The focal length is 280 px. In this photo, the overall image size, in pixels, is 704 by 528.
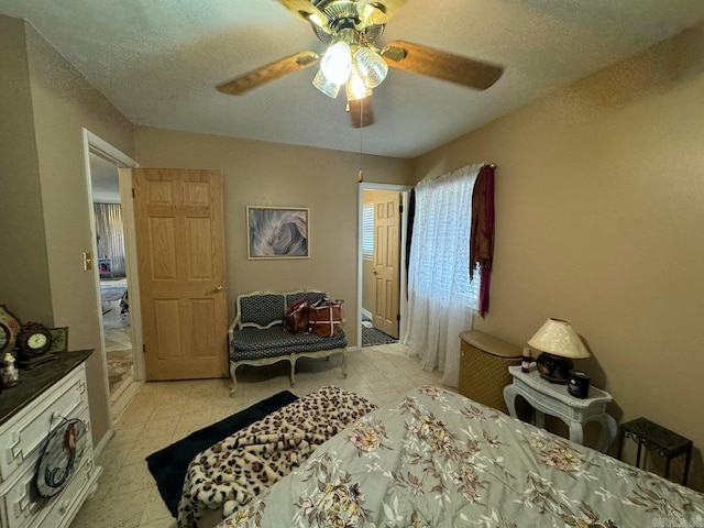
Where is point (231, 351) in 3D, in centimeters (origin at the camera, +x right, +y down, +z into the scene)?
(-114, 83, 267)

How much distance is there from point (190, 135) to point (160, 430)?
8.73ft

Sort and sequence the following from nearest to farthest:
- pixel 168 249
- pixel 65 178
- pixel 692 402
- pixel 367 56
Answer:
pixel 367 56
pixel 692 402
pixel 65 178
pixel 168 249

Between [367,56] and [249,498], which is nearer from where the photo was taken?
[249,498]

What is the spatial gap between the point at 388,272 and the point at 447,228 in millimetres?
1497

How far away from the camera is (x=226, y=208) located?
3.03m

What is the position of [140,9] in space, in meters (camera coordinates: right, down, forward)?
(-0.98, -1.17, 1.30)

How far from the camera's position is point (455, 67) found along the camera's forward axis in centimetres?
134

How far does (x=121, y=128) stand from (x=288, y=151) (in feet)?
4.86

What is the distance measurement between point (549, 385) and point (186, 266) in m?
3.14

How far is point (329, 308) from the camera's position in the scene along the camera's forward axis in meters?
2.93

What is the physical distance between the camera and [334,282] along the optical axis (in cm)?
353

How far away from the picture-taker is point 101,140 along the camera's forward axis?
2.05 meters

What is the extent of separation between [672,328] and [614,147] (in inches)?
41.0

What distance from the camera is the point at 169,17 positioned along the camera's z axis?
4.42ft

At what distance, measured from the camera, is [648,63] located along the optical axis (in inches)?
59.7

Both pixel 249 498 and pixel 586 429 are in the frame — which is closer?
pixel 249 498

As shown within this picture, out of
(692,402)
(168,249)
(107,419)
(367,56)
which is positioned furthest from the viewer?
(168,249)

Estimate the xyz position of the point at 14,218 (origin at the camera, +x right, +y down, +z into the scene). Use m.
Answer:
(-1.71, -0.23, 1.43)

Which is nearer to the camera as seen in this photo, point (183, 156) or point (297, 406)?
point (297, 406)

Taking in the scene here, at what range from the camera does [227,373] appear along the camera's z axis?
294 cm

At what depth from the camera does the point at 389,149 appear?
130 inches

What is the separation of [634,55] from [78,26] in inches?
116
